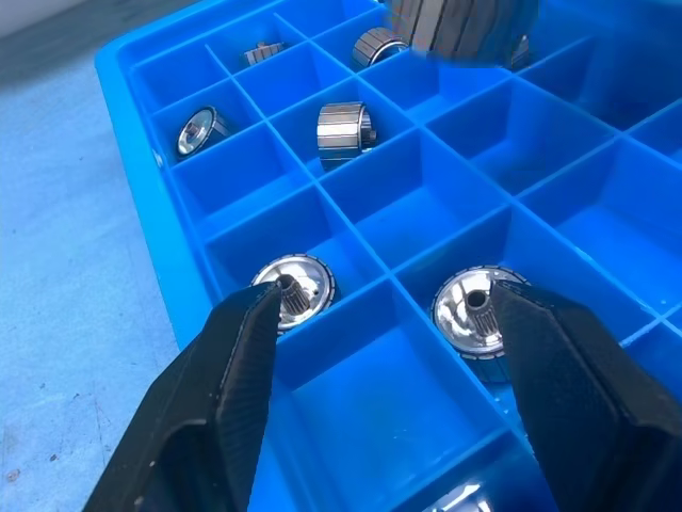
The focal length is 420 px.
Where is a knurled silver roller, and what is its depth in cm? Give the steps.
Location: (346, 136)
Edges: (317, 141), (371, 120)
Span in pixels = √((371 − 317)² + (141 − 120)²) = 58 px
True span ≈ 2.8 cm
Depth = focal length × true span ÷ span in pixels = 420 × 2.8 ÷ 58 = 20.3 cm
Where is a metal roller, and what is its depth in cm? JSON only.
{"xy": [377, 43], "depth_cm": 23.5}
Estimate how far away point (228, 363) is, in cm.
6.9
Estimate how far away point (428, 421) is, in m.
0.140
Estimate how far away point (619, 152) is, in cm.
15.8
